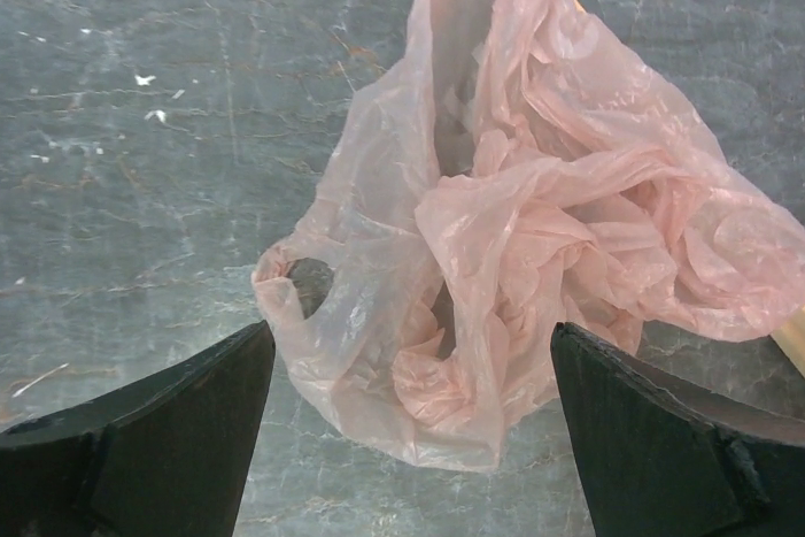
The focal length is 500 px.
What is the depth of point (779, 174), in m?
0.35
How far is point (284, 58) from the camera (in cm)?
31.9
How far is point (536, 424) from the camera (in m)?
0.32
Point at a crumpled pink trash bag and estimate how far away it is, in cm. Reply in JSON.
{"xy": [531, 230], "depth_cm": 21.0}
